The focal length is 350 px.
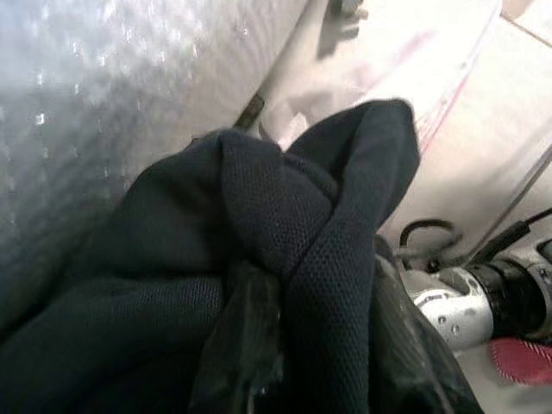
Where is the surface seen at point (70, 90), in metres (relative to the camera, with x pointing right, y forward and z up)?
(-0.057, 0.097, 0.032)

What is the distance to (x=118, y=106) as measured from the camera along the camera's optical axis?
11.7 cm

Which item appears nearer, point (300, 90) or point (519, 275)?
point (519, 275)

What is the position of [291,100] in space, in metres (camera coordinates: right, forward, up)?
(0.017, 0.464, 0.140)

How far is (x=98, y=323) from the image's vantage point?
89mm

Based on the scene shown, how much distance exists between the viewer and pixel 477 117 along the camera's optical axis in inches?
16.83

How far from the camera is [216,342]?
2.52 inches

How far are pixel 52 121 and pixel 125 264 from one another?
0.045 meters

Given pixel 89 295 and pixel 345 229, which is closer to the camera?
pixel 345 229

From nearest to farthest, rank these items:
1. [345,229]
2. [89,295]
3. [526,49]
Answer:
[345,229]
[89,295]
[526,49]

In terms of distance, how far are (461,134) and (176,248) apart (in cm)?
44.0

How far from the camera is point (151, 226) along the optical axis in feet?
0.328

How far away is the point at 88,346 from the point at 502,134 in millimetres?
485

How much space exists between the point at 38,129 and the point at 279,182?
0.229 ft

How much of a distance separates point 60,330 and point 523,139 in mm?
500

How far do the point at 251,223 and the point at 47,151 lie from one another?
7.1 centimetres

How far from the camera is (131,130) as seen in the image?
0.131 m

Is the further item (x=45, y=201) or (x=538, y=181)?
(x=538, y=181)

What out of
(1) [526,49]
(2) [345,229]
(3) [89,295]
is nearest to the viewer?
(2) [345,229]

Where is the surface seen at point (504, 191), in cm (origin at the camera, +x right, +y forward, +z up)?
(29.1, 45.0, 1.9)

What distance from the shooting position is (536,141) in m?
0.421

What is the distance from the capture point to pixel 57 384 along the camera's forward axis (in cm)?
8.5

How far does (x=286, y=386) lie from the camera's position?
57 mm
